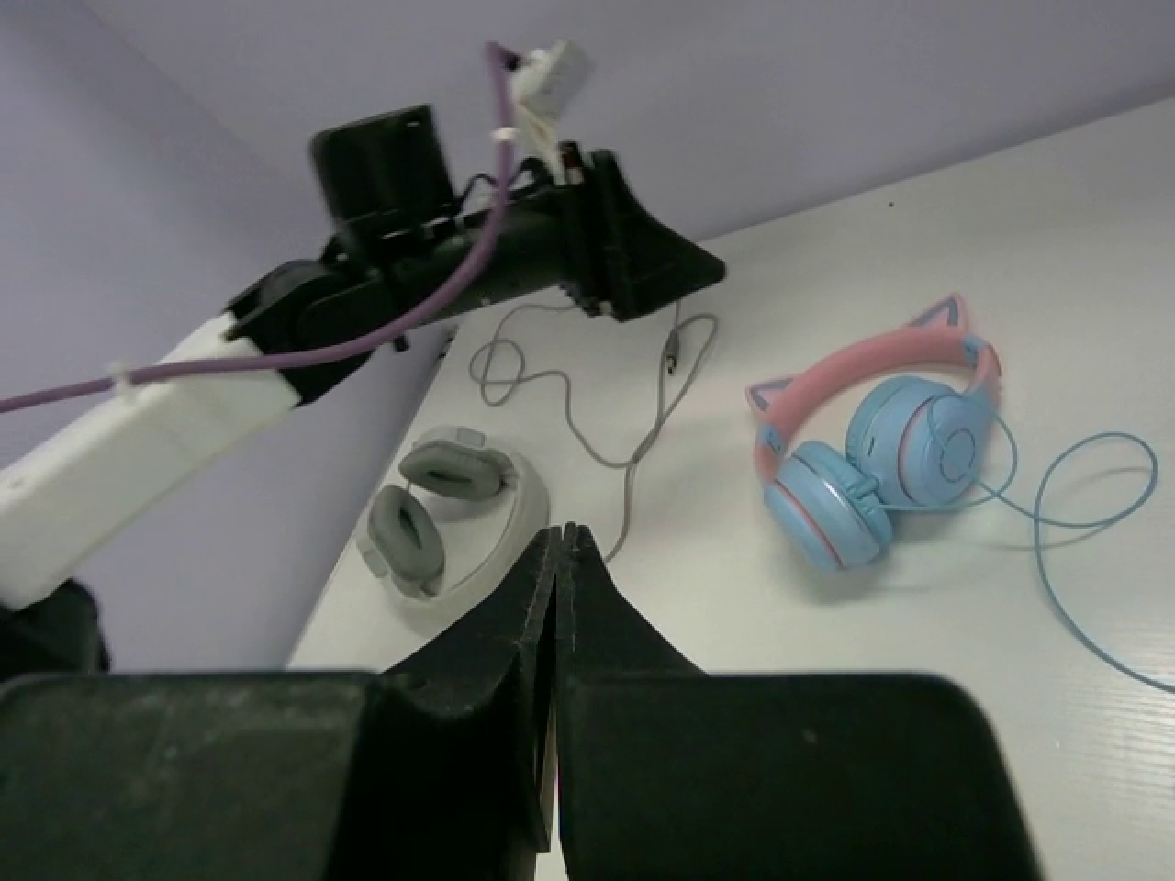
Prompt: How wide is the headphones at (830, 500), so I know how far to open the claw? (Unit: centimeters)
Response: I'd put it at 16.4 centimeters.

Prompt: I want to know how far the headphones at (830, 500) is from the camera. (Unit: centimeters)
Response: Approximately 42.9 centimeters.

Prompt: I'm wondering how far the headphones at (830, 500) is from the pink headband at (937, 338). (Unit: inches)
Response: That's roughly 6.5 inches.

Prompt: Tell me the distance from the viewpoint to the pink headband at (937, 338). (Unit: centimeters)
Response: Somewhere near 50.5 centimeters.

